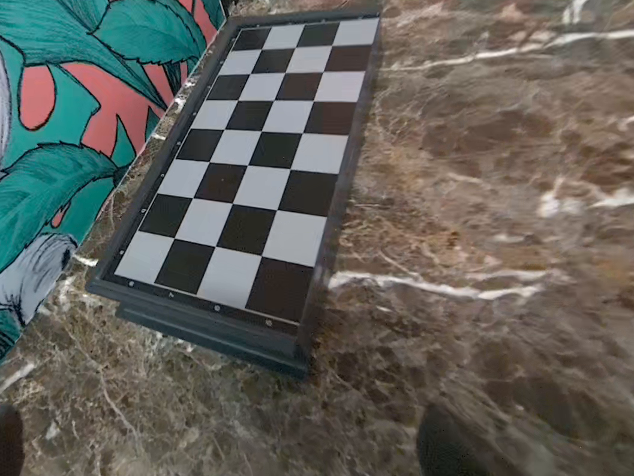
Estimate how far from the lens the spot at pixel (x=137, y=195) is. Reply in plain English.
Somewhere near 24.3 centimetres.
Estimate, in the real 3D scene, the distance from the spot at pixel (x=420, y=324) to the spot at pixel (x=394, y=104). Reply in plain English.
About 15.3 centimetres.
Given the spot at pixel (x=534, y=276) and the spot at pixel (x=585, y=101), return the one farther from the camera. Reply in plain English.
The spot at pixel (x=585, y=101) sits farther back.
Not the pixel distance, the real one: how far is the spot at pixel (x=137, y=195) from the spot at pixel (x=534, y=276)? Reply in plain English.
22.1 centimetres
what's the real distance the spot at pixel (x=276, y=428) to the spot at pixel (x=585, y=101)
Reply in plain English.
~25.5 centimetres
